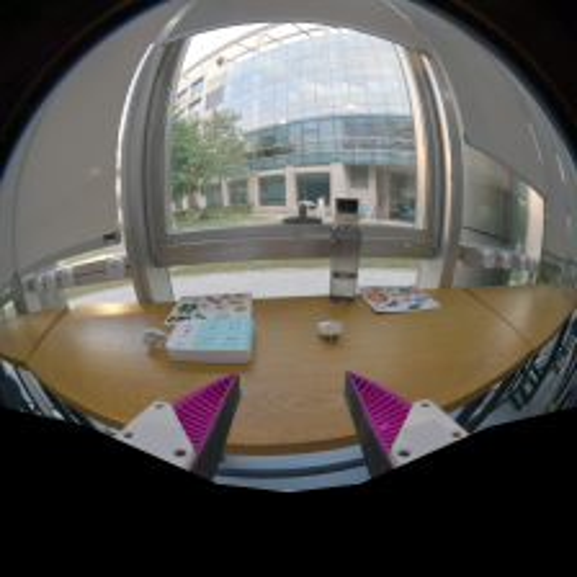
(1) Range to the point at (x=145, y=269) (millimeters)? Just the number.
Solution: 536
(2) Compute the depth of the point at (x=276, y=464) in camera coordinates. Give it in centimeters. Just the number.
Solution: 75
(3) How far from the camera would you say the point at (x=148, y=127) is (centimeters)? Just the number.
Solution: 41
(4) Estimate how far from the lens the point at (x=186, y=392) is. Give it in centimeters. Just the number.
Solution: 29
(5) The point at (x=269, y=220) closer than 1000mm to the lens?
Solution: yes
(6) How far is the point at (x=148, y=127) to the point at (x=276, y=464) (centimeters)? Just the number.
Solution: 132
